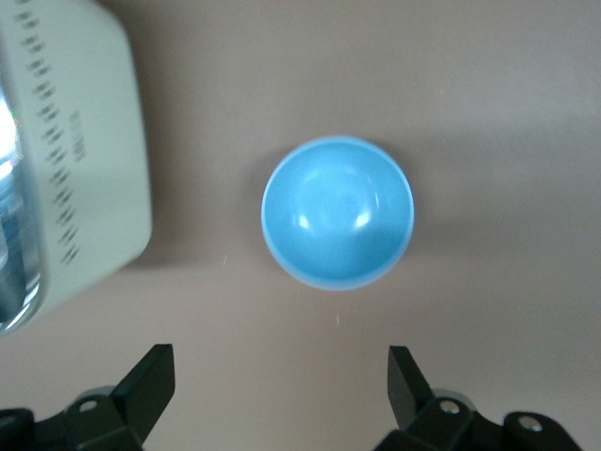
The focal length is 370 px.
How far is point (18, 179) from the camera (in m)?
0.207
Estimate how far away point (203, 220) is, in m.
0.380
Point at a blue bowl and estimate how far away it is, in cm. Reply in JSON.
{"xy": [336, 209], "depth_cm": 35.1}
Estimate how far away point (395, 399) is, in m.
0.135
